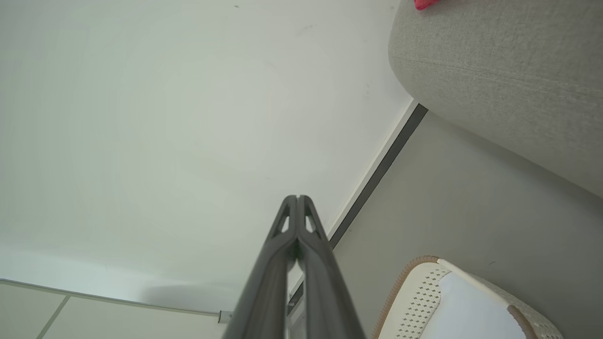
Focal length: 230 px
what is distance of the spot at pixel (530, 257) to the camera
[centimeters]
37.9 cm
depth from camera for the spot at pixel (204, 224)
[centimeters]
84.3 cm
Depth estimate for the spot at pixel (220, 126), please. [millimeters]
654 mm
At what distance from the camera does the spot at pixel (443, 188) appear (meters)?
0.581 m
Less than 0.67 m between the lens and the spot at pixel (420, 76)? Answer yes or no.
yes
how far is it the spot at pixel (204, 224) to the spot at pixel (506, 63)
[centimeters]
87.6 cm
